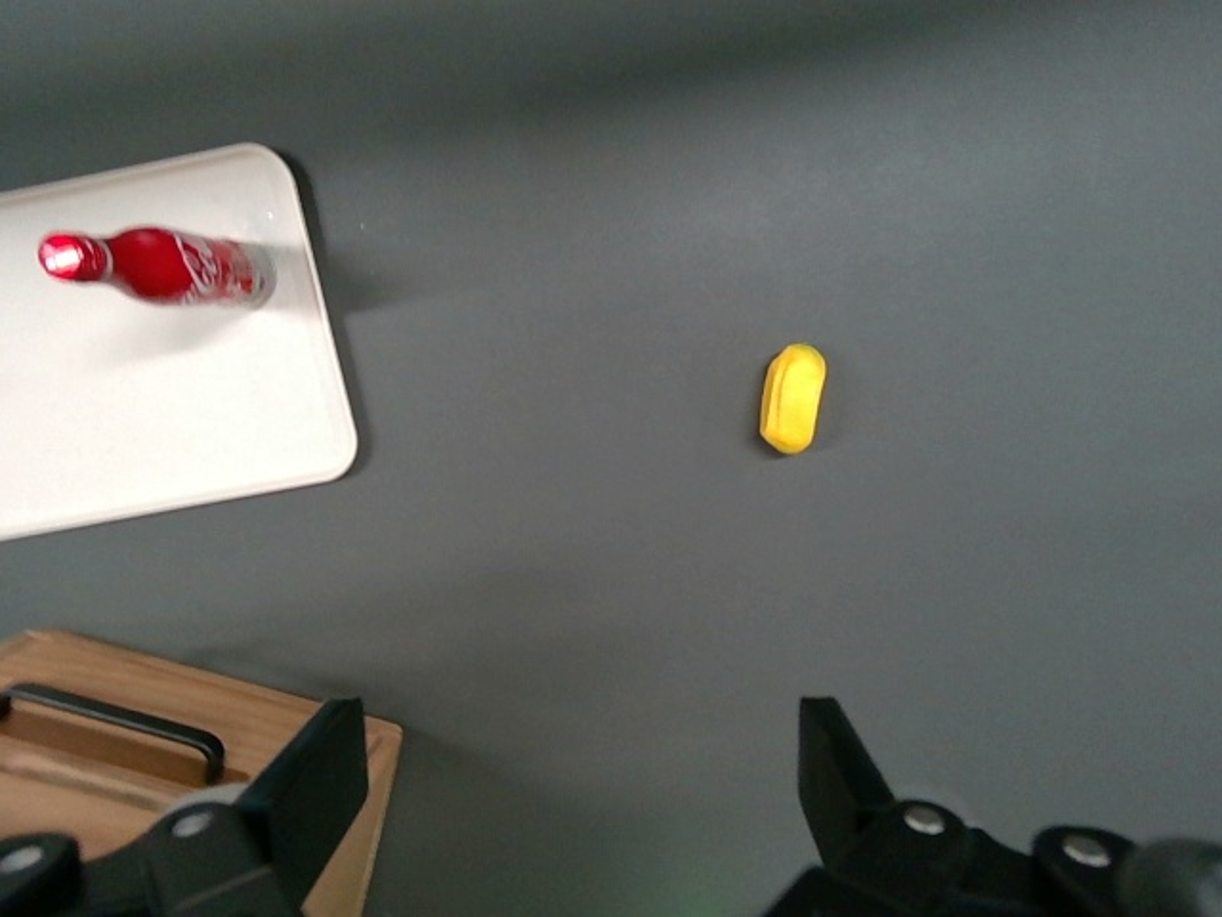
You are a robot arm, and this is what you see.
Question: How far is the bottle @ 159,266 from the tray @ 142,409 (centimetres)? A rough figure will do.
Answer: roughly 20 centimetres

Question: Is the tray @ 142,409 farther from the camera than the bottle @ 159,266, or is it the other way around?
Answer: the tray

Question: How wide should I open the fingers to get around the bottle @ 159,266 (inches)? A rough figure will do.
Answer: roughly 2 inches

